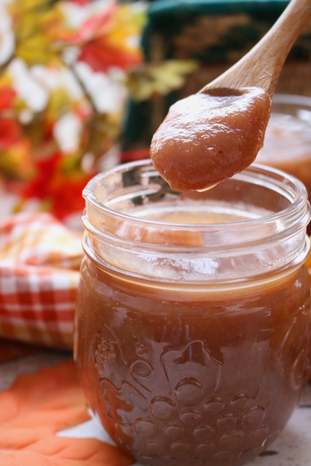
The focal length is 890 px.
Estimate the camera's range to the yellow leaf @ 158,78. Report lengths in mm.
The yellow leaf @ 158,78 sits about 607 millimetres away.
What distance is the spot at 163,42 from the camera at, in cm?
The spot at 163,42 sits about 64.9 centimetres away.
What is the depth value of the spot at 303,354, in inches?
About 16.1 inches.
